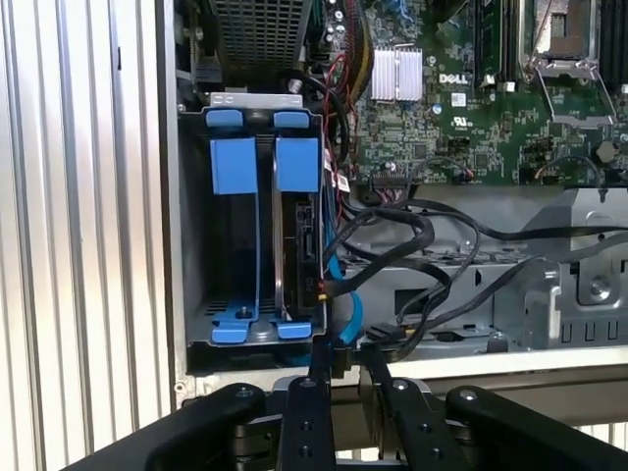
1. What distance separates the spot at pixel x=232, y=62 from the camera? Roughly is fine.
~270 mm
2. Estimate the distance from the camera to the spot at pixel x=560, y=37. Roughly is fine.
~347 mm
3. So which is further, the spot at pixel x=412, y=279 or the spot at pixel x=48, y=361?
The spot at pixel x=48, y=361
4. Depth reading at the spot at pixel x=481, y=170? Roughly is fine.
~348 mm
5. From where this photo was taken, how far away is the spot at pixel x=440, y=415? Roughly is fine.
~96 mm
